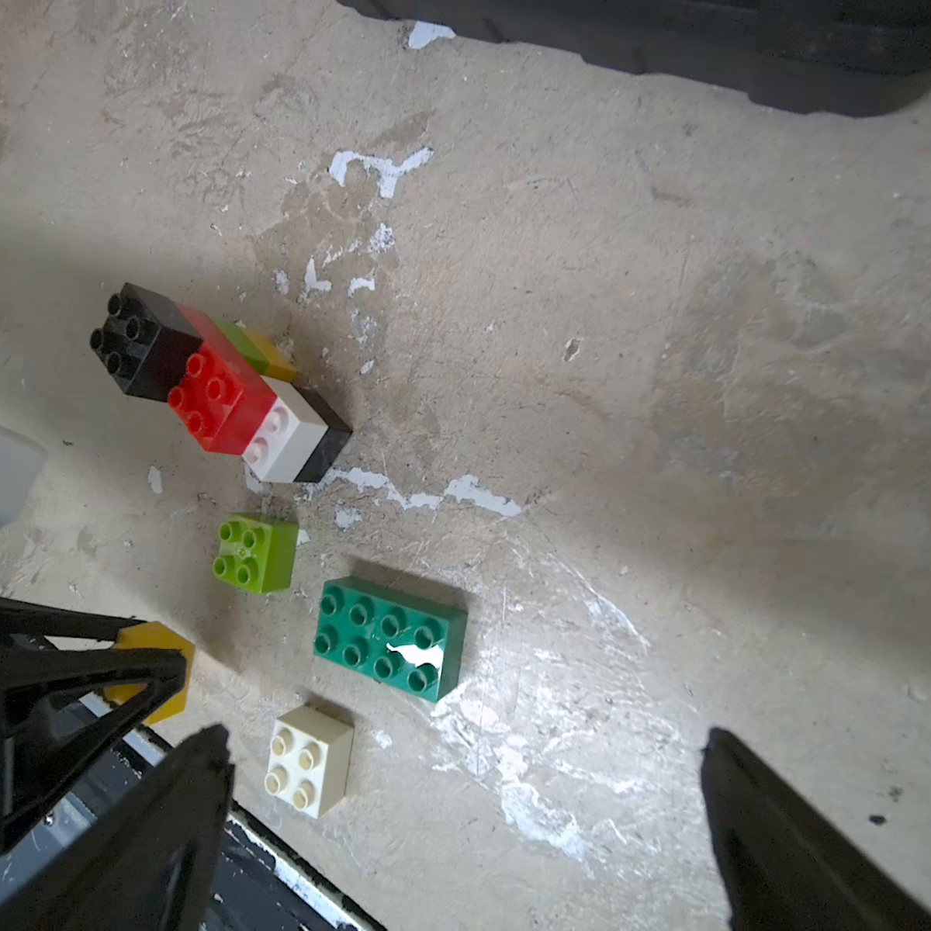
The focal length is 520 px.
I'm curious, is the lime green square seen at x=256, y=552 wider than 7 cm?
Answer: No
From what you can see on screen, is the white square seen at x=310, y=756 up or down from the lime green square seen at x=256, y=552?
Answer: Down
To move the lime green square seen at x=256, y=552 onto the spot where the long dark green brick seen at x=391, y=638 is, which way and how far in camera left/right, up/down and forward/back?
Answer: 7.0 cm right, 2.7 cm down, 3.9 cm back
which direction does the white square seen at x=310, y=756 have to move sideways to be centered in the pic?
Answer: Right
